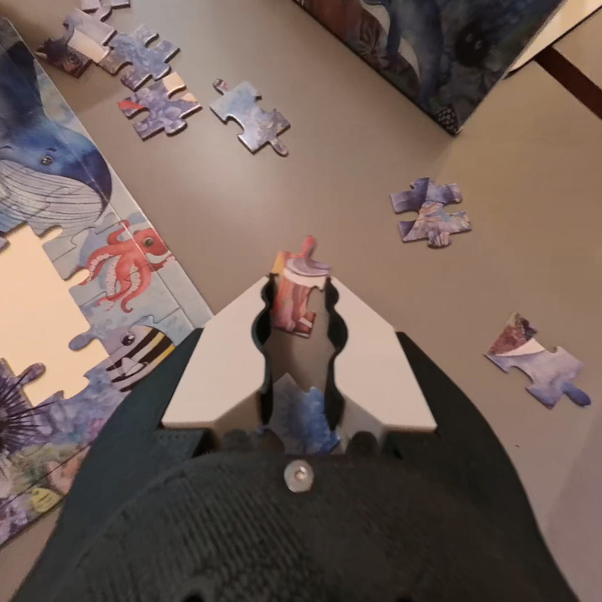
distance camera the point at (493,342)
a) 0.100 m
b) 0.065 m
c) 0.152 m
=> c
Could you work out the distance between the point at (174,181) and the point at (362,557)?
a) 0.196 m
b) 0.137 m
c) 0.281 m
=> a
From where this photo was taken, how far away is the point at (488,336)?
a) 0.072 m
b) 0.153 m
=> b
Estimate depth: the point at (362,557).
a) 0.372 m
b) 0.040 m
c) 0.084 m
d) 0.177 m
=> b
